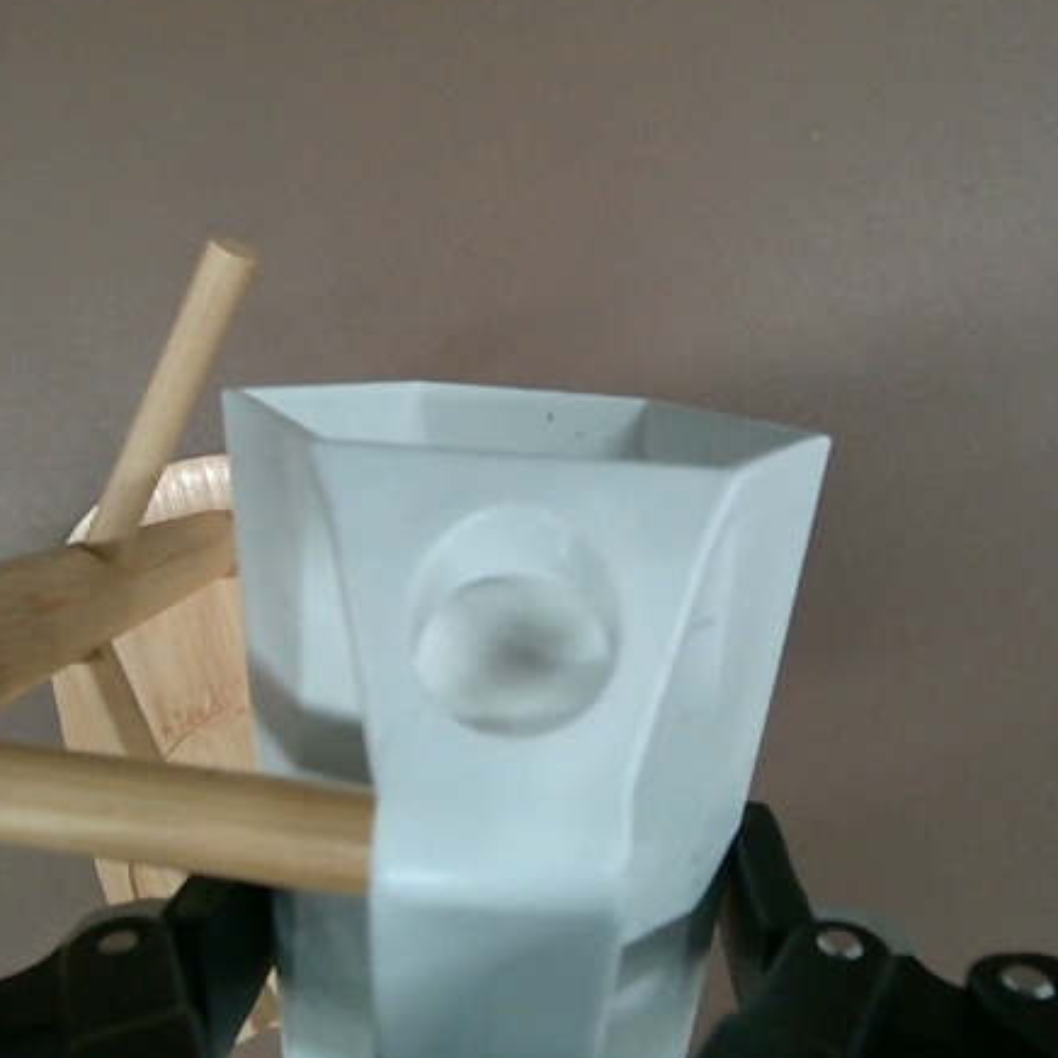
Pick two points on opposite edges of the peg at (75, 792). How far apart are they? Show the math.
Actual size ≈ 1.0 cm
Edges: (67, 853), (81, 752)
Size in pixels = √((81 - 67)² + (853 - 752)²) = 102 px
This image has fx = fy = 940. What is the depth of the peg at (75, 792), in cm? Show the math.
Depth = focal length × actual size / size in pixels = 940 × 1.0 / 102 = 9.2 cm
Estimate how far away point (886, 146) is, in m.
0.373
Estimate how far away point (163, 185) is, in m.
0.337
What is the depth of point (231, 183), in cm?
34.0
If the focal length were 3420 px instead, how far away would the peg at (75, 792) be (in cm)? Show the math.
Depth = focal length × actual size / size in pixels = 3420 × 1.0 / 102 = 33.5 cm
